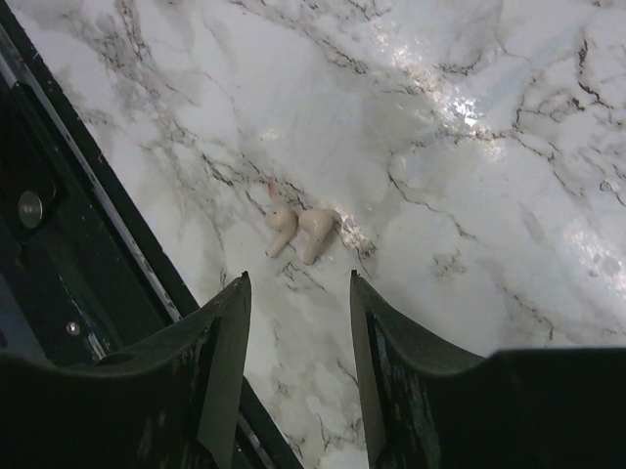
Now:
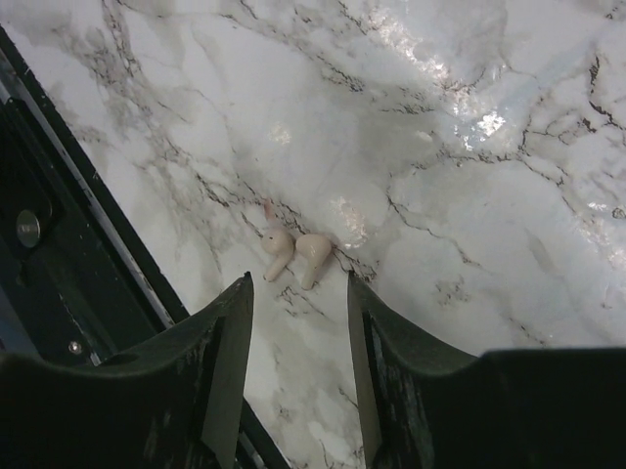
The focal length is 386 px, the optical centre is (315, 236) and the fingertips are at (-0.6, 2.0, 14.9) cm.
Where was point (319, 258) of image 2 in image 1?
[320, 233]
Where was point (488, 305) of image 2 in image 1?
[483, 276]
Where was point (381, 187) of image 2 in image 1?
[382, 164]
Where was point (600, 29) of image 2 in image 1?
[588, 15]
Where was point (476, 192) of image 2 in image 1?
[473, 168]
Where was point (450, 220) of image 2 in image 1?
[447, 195]
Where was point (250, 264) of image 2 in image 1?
[253, 241]
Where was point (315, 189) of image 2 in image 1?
[318, 166]
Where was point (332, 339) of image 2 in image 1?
[331, 313]
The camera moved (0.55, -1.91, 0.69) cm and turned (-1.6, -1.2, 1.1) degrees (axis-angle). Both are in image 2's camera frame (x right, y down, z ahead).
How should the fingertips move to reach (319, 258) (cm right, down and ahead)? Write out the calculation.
Match in image 1: (320, 233)
Lens distortion: small
With the camera's turn undone = (320, 233) rotated by (1.6, 1.2, -1.1) degrees = (328, 222)
Shift in y = 222 - 258 = -36 px
Pixels from centre = 222 - 236 = -14 px
Depth = (focal length * move down - pixels from centre * move ahead) / shift = (386 * (-1.91) - (-14) * 0.69) / (-36) = (-737.26 - (-9.66)) / (-36) = -727.6 / (-36) = 20.2 cm
Right of the camera = (x - centre x) * depth / focal length = (319 - 315) * 20.2 / 386 = 0.2 cm
Down from the camera = (y - centre y) * depth / focal length = (258 - 236) * 20.2 / 386 = 1.2 cm
From the fingertips = (right, down, depth) - fingertips = (0.2, 1.2, 20.2) - (-0.6, 2.0, 14.9) = (0.8, -0.8, 5.3) cm
Would the fingertips close on that exact spot? no
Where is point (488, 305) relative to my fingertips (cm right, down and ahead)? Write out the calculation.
Match in image 1: (483, 276)
Lens distortion: small
With the camera's turn undone = (483, 276) rotated by (1.6, 1.2, -1.1) degrees = (493, 262)
Shift in y = 262 - 305 = -43 px
Pixels from centre = 262 - 236 = 26 px
Depth = (focal length * move down - pixels from centre * move ahead) / shift = (386 * (-1.91) - 26 * 0.69) / (-43) = (-737.26 - 17.94) / (-43) = -755.2 / (-43) = 17.6 cm
Right of the camera = (x - centre x) * depth / focal length = (488 - 315) * 17.6 / 386 = 7.9 cm
Down from the camera = (y - centre y) * depth / focal length = (305 - 236) * 17.6 / 386 = 3.1 cm
From the fingertips = (right, down, depth) - fingertips = (7.9, 3.1, 17.6) - (-0.6, 2.0, 14.9) = (8.5, 1.1, 2.7) cm
Would the fingertips close on that exact spot? no
